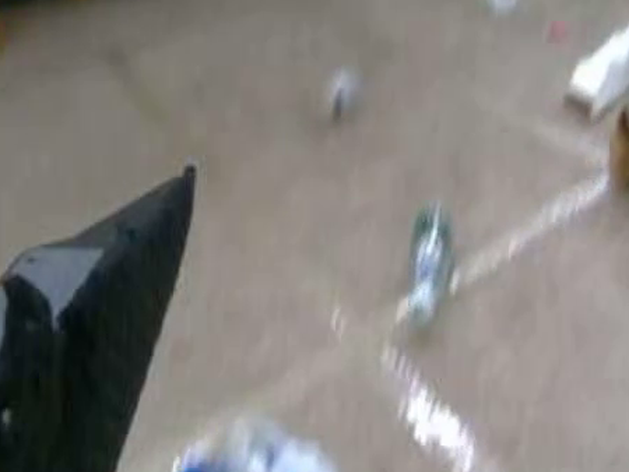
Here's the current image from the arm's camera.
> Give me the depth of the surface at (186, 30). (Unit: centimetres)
about 193.8 cm
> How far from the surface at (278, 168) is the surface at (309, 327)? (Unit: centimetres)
about 40.0 cm
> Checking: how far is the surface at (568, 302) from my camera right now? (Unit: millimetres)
about 884 mm
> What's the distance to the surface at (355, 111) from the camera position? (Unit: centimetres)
about 141.1 cm
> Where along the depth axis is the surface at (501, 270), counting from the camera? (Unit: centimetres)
about 95.8 cm
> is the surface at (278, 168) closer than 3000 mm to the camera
yes
